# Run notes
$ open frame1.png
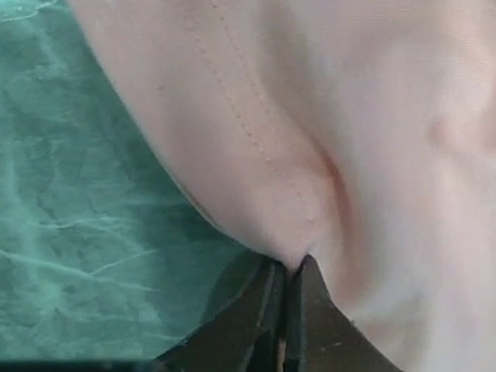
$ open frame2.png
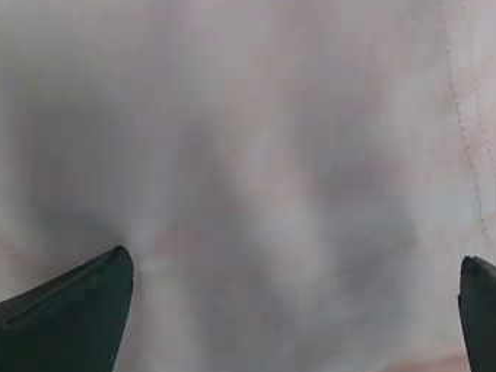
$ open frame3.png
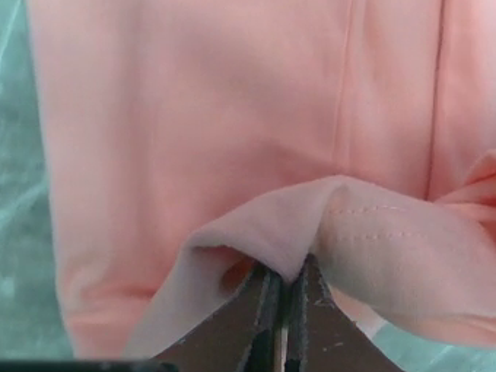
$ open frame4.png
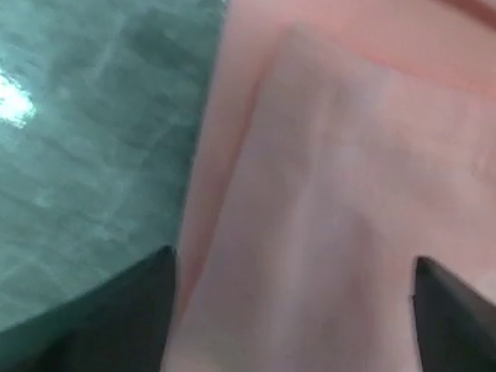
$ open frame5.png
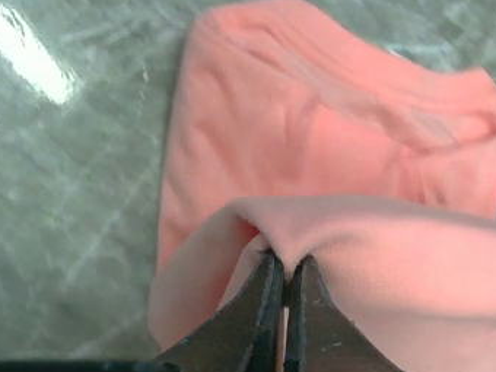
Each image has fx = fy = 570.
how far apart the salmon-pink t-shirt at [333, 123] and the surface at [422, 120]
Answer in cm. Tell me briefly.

Straight line: 7 centimeters.

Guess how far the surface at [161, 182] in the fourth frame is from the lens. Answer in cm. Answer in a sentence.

That's 18 centimeters.

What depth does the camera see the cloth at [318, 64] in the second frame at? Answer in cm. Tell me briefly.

Depth: 16 centimeters.

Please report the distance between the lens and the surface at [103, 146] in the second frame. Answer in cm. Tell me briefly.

Somewhere near 16 centimeters.

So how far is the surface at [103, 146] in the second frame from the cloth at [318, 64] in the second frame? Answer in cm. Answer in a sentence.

It's about 6 centimeters.

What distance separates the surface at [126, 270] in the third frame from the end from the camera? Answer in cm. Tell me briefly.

Maybe 22 centimeters.

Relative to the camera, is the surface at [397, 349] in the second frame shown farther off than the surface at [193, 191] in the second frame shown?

Yes.

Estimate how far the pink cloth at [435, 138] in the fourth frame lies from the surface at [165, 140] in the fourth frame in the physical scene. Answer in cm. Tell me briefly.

Around 9 centimeters.

